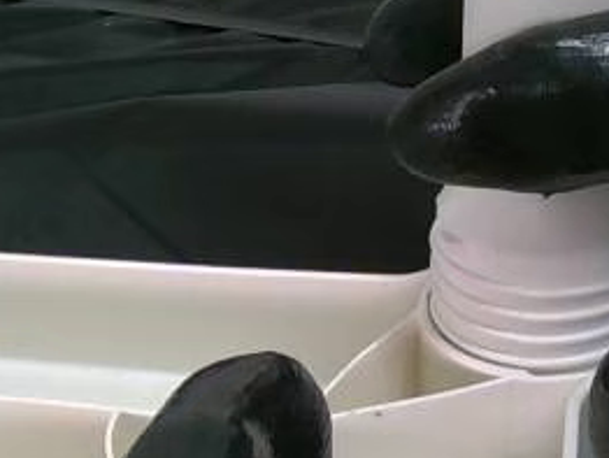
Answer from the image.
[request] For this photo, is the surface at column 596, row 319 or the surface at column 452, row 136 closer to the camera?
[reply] the surface at column 452, row 136
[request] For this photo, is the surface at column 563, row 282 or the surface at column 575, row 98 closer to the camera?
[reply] the surface at column 575, row 98
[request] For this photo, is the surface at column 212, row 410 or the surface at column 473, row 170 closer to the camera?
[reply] the surface at column 212, row 410
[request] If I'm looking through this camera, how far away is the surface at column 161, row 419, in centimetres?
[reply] 8 cm
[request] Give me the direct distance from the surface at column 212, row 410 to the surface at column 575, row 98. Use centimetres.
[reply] 8 cm
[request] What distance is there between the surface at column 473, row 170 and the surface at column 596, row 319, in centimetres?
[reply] 5 cm
